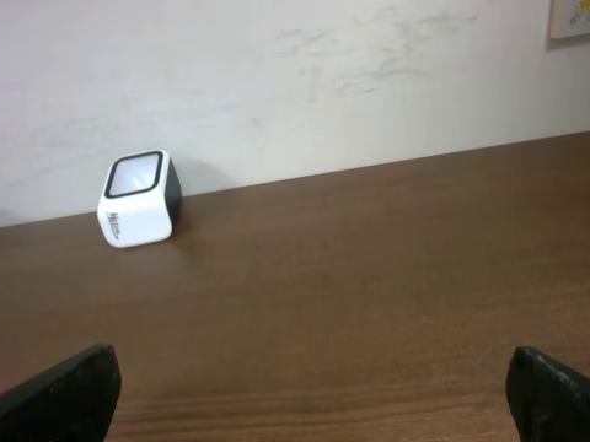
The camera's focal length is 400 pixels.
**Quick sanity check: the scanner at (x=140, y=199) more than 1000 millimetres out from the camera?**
No

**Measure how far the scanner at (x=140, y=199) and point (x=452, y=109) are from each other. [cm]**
Around 45.8 centimetres, point to point.

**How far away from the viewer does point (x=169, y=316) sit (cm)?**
40.2 centimetres or so.

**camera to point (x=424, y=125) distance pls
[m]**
Its depth is about 0.594 metres.

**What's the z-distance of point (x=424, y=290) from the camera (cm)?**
35.9 centimetres, roughly.

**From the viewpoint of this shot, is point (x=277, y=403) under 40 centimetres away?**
Yes

